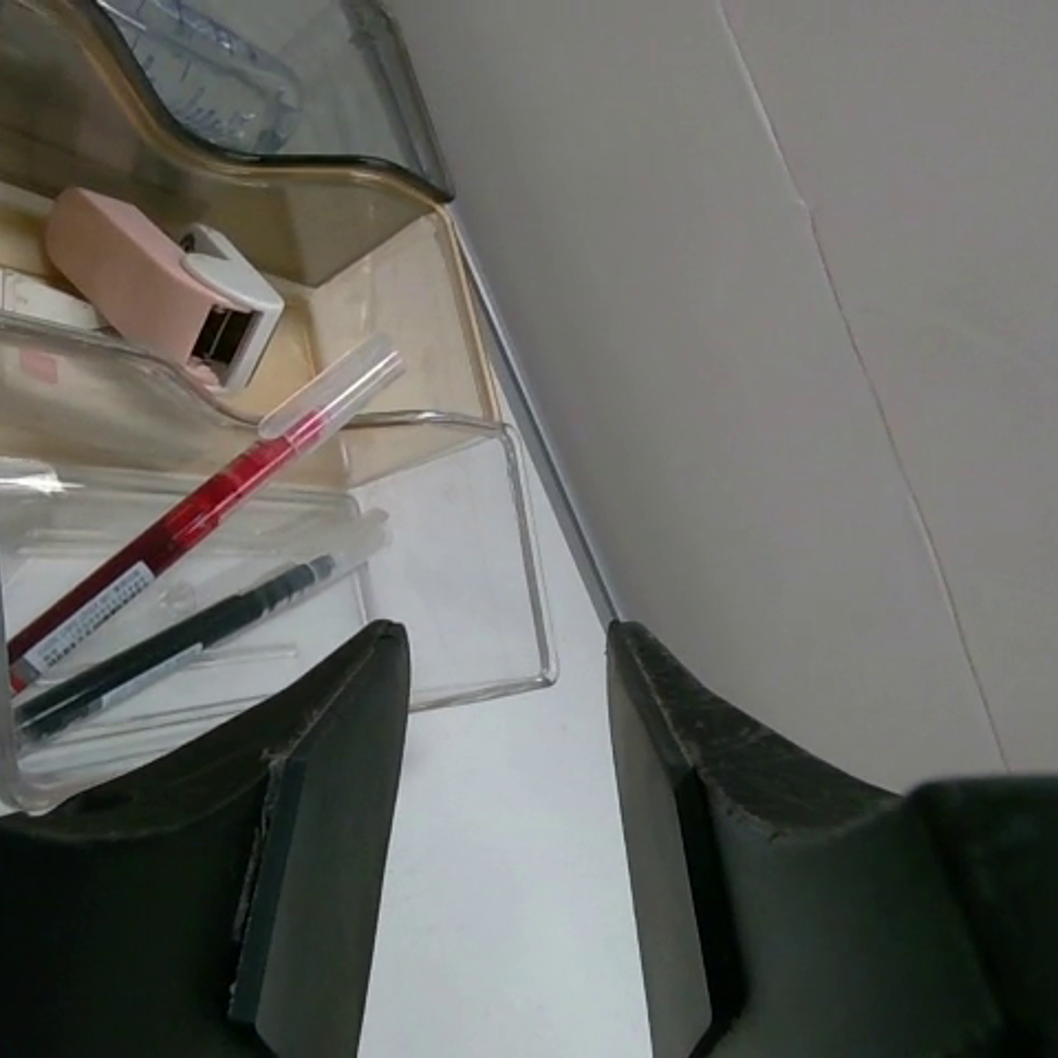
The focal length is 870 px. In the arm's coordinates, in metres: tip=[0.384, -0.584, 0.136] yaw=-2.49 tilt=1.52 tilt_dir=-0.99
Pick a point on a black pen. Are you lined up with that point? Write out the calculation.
Black pen: pixel (179, 640)
Where the gripper would land, going straight down: (127, 766)
Gap right in the image ≈ -0.002 m
Gap up in the image ≈ 0.028 m
Image right, in the arm's axes = (cos(yaw), sin(yaw)) = (cos(-2.49), sin(-2.49)) = (-0.795, -0.606)
Image up, in the arm's axes = (-sin(yaw), cos(yaw)) = (0.606, -0.795)
Move = gap right · image right + gap up · image up = -0.002 · (-0.795, -0.606) + 0.028 · (0.606, -0.795) = (0.019, -0.021) m
Target = tip + move = (0.384, -0.584) + (0.019, -0.021) = (0.403, -0.605) m
Distance to move = √(0.019² + (-0.021)²) = 0.028 m
Lined up (within 0.02 m)? 0.028 ≥ 0.02, so no
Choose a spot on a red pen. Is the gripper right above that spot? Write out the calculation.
Red pen: pixel (179, 543)
Where the gripper would land, going straight down: (127, 766)
Gap right in the image ≈ -0.026 m, after correcting for the viewing angle (in raw pixels, the point is right of the landing spot)
Gap up in the image ≈ 0.032 m
Image right, in the arm's axes = (cos(yaw), sin(yaw)) = (cos(-2.49), sin(-2.49)) = (-0.795, -0.606)
Image up, in the arm's axes = (-sin(yaw), cos(yaw)) = (0.606, -0.795)
Move = gap right · image right + gap up · image up = -0.026 · (-0.795, -0.606) + 0.032 · (0.606, -0.795) = (0.040, -0.010) m
Target = tip + move = (0.384, -0.584) + (0.040, -0.010) = (0.424, -0.594) m
Distance to move = √(0.040² + (-0.010)²) = 0.041 m
Lined up (within 0.02 m)? 0.041 ≥ 0.02, so no
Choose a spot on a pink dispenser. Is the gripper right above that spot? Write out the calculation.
Pink dispenser: pixel (162, 276)
Where the gripper would land, going straight down: (127, 766)
Gap right in the image ≈ -0.051 m, after correcting for the viewing angle (in raw pixels, the point is right of the landing spot)
Gap up in the image ≈ 0.088 m
Image right, in the arm's axes = (cos(yaw), sin(yaw)) = (cos(-2.49), sin(-2.49)) = (-0.795, -0.606)
Image up, in the arm's axes = (-sin(yaw), cos(yaw)) = (0.606, -0.795)
Move = gap right · image right + gap up · image up = -0.051 · (-0.795, -0.606) + 0.088 · (0.606, -0.795) = (0.094, -0.039) m
Target = tip + move = (0.384, -0.584) + (0.094, -0.039) = (0.478, -0.623) m
Distance to move = √(0.094² + (-0.039)²) = 0.102 m
Lined up (within 0.02 m)? 0.102 ≥ 0.02, so no
